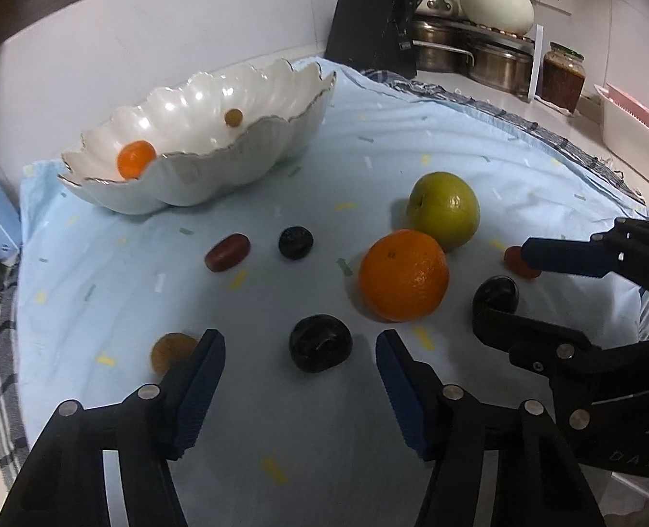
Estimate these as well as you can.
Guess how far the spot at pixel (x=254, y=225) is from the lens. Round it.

8 in, roughly.

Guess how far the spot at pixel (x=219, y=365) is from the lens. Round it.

4 in, roughly.

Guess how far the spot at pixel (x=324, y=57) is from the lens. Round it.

19 in, roughly.

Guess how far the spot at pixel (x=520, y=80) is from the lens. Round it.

17 in, roughly.

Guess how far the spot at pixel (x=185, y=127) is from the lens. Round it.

13 in, roughly.

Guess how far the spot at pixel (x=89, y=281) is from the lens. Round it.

7 in, roughly.

